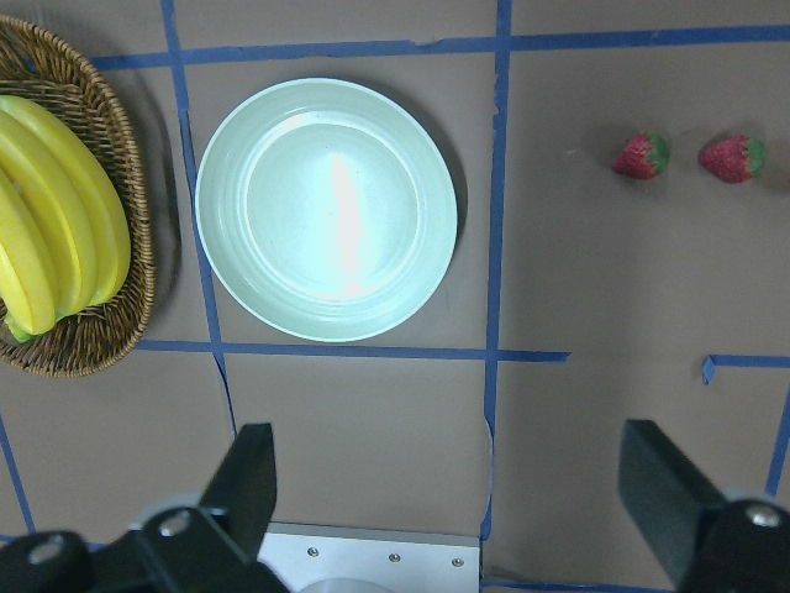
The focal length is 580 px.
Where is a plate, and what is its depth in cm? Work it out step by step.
Pixel: (327, 210)
Edges: (206, 149), (445, 269)
Apparent size = sqrt((445 - 206)**2 + (269 - 149)**2) = 267 px
True size ~ 19.6 cm
Depth = focal length * true size / apparent size = 580 * 19.6 / 267 = 42.6 cm
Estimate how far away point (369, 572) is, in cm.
56.9
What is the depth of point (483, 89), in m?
0.407
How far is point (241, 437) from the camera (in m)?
0.132
